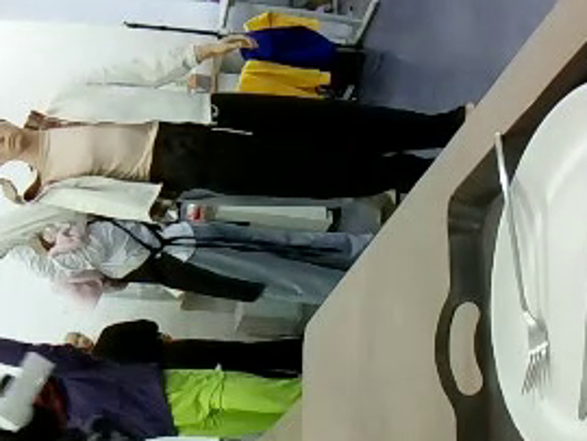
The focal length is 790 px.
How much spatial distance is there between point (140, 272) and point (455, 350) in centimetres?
246.9

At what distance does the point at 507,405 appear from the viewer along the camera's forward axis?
571 millimetres

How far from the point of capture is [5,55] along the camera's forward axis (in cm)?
450.4

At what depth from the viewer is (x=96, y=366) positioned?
134.04 inches

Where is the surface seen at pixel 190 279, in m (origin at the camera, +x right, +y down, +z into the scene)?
(-0.417, 0.232, 3.159)

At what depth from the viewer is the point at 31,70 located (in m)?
4.606

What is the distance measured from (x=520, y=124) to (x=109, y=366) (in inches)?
121.10

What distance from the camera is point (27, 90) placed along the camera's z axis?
4749mm

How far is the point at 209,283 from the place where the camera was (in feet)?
10.472

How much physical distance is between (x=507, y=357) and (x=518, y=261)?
7.5 cm

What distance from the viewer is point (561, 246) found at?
1.783 feet

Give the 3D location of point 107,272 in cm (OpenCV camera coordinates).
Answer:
(-72.5, 19.3, 302.0)

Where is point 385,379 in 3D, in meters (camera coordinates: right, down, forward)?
(0.113, 0.192, 0.944)

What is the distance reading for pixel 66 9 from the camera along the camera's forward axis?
4.402 m

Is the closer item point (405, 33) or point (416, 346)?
point (416, 346)

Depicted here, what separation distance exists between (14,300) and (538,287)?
17.439 feet

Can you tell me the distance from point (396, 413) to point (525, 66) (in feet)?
1.409

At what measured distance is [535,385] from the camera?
1.795 feet

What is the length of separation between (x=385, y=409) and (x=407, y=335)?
111 mm
